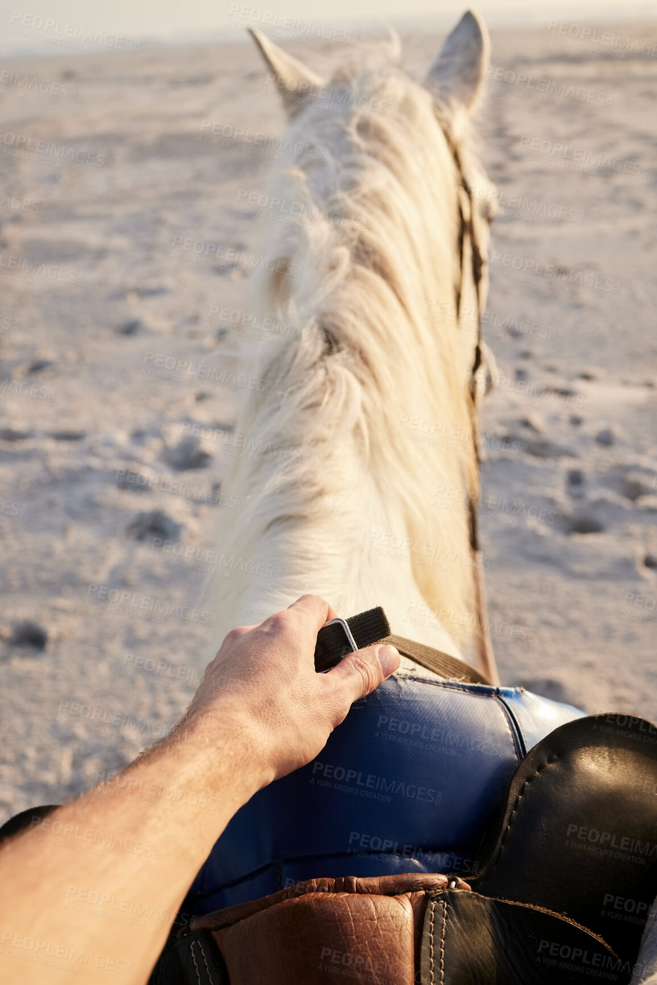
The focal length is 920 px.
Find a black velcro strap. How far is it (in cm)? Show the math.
Pixel: (380, 633)
Endpoints: (319, 631), (488, 680)
Apparent size = √((488 - 319)² + (680 - 631)²) = 176 px
True size ≈ 12.4 cm
Distance = focal length × true size / apparent size = 920 × 12.4 / 176 = 64.8 cm
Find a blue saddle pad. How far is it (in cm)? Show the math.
Pixel: (383, 791)
Endpoints: (182, 906), (569, 705)
Apparent size = √((569 - 182)² + (906 - 705)²) = 436 px
True size ≈ 28.9 cm
Distance = focal length × true size / apparent size = 920 × 28.9 / 436 = 61.0 cm
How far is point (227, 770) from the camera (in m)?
0.518
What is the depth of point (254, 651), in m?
0.586
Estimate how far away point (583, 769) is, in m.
0.612
